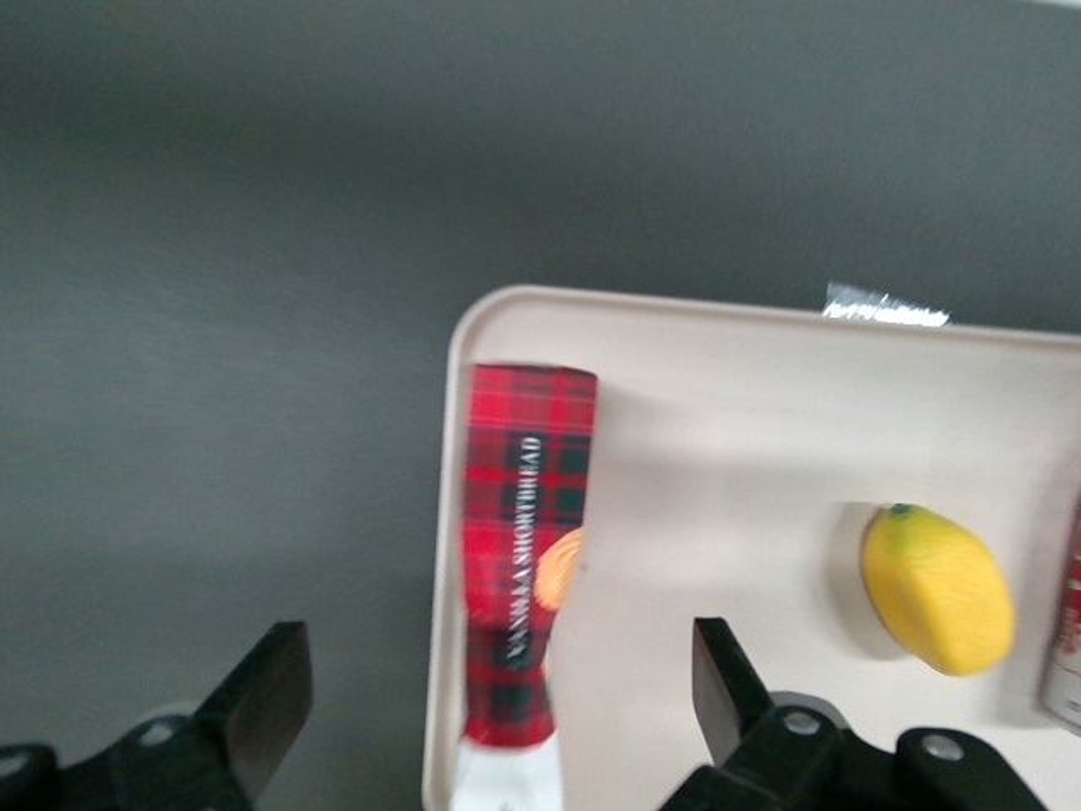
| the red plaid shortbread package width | 36mm |
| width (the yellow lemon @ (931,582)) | 56mm |
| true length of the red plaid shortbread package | 122mm |
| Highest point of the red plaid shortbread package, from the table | 108mm |
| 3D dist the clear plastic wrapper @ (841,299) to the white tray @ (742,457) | 95mm |
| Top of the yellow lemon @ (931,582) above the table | 51mm |
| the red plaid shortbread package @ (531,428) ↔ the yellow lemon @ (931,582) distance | 210mm |
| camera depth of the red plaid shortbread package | 208mm |
